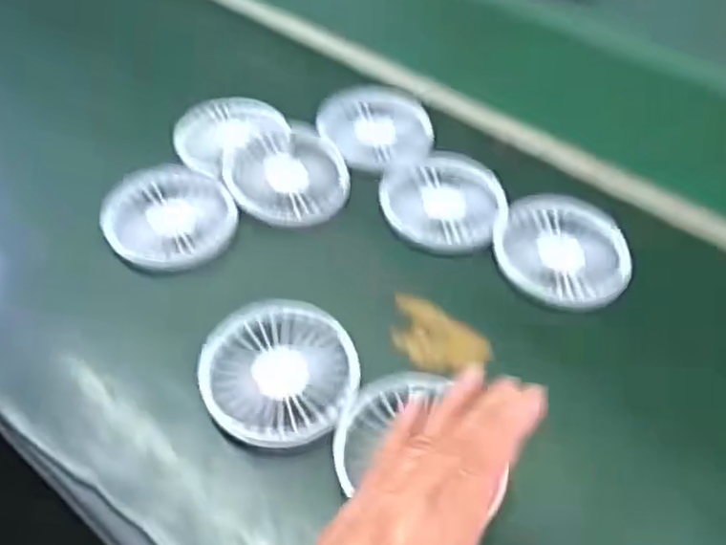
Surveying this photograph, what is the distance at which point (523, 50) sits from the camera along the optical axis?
2.664 ft

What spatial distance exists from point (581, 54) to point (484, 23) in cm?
11.3

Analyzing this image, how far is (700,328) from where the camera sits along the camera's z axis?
0.459m

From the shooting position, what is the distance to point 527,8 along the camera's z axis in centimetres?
78.9

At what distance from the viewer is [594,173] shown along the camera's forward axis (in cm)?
55.0

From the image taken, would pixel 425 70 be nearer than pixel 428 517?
No

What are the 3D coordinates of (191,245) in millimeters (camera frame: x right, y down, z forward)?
(-117, -19, 491)

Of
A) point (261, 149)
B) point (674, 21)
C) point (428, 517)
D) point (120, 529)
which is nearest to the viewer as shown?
point (428, 517)

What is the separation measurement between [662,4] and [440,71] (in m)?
0.243

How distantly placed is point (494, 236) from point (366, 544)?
260 millimetres

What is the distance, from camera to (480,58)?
0.822m

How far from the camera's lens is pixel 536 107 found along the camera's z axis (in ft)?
2.747

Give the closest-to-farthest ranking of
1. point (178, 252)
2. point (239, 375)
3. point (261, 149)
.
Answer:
point (239, 375)
point (178, 252)
point (261, 149)

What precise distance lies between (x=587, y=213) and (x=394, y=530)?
11.63 inches

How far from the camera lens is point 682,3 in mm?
758

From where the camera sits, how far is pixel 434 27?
2.671 ft

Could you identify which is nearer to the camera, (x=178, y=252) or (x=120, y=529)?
(x=120, y=529)

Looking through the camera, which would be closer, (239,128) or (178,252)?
(178,252)

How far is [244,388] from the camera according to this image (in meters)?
0.408

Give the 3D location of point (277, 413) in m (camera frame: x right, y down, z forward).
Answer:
(-0.048, 0.079, 0.401)

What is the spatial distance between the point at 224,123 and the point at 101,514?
1.023 ft

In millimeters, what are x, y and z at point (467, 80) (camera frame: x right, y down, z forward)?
(121, -222, 834)

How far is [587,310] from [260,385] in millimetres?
217
